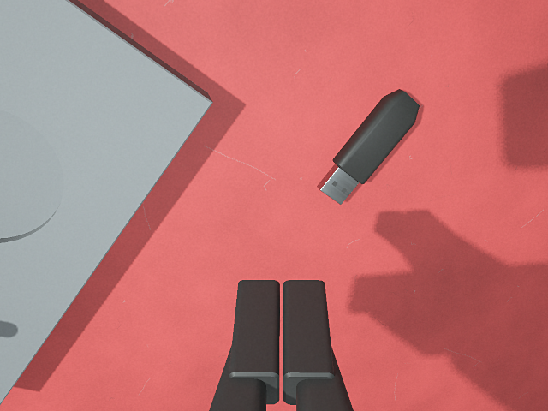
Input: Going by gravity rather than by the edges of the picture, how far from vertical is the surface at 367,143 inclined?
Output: 89 degrees.
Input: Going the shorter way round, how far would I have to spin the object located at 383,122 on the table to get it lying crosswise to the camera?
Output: 51 degrees.
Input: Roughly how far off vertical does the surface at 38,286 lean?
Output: 90 degrees.
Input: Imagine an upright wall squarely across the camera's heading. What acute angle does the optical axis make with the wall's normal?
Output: 63 degrees.
